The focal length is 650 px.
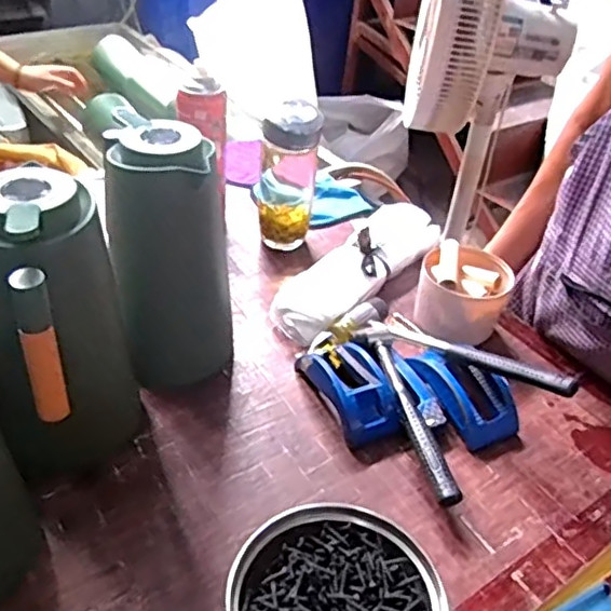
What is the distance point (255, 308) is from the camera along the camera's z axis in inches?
32.37

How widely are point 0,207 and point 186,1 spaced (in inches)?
78.00

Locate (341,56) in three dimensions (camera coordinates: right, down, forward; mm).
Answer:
(144, -991, 2599)

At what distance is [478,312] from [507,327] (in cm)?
10.4

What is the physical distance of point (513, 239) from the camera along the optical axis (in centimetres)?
86.7

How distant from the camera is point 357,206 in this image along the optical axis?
1038 mm

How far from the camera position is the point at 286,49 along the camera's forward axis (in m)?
2.050

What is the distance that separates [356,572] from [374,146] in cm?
218.1

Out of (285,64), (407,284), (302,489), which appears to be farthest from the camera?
(285,64)

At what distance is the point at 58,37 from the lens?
2.119 m

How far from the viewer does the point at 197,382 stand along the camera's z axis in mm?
701

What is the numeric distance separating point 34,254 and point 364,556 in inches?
13.25

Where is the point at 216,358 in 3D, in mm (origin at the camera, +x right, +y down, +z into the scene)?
(-98, 59, 715)

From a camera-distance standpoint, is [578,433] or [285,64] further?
[285,64]

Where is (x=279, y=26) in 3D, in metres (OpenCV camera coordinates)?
(-0.082, -0.865, 2.023)

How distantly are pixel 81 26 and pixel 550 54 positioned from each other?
1.645 meters

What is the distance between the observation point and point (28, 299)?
17.78 inches

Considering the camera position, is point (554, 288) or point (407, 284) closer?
point (554, 288)

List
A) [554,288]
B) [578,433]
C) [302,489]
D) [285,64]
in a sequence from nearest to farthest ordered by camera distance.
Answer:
[302,489], [578,433], [554,288], [285,64]

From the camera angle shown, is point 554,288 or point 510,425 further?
point 554,288

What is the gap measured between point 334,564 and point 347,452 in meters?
0.154

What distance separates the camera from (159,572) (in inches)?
20.76

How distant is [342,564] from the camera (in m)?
0.501
